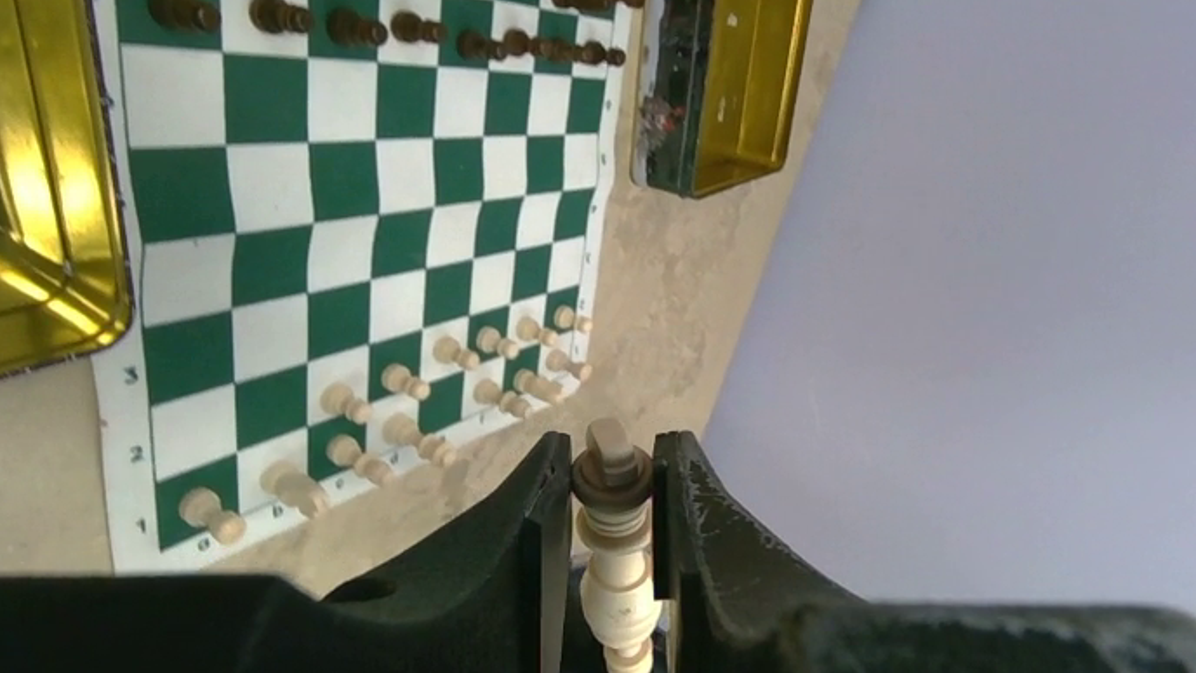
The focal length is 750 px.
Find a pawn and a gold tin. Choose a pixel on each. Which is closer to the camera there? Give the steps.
Pawn: at (200, 510), depth ≈ 34.1 cm
Gold tin: at (26, 298), depth ≈ 25.1 cm
Depths: 25.1 < 34.1
Answer: gold tin
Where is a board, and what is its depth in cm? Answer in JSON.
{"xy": [364, 185], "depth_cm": 36.8}
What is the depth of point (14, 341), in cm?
23.3
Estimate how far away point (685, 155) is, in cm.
53.8
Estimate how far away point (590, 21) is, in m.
0.475
